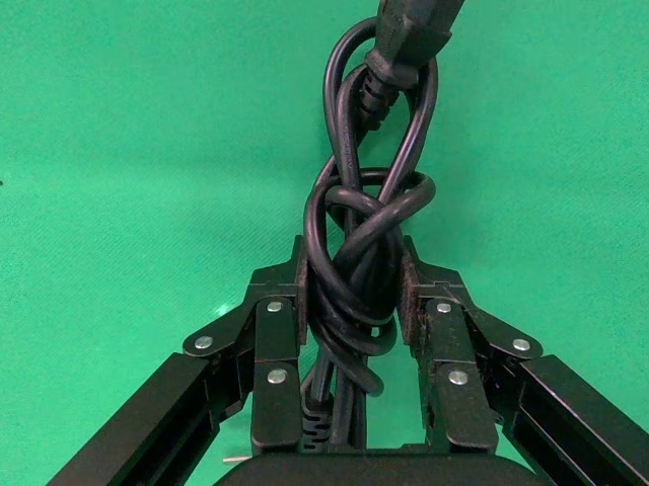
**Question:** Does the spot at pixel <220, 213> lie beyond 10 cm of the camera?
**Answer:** Yes.

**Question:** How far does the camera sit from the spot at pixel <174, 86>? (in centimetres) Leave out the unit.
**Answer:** 19.4

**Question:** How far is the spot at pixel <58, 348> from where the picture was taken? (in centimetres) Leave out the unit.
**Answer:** 20.7

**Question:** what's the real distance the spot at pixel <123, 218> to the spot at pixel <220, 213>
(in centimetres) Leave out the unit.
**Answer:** 4.5

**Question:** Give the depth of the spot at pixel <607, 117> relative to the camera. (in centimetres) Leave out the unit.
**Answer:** 19.0

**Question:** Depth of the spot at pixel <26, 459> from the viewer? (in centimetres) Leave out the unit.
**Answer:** 21.2

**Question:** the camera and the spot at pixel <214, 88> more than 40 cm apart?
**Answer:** No.

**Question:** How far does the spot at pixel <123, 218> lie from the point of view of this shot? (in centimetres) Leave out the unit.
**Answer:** 20.0

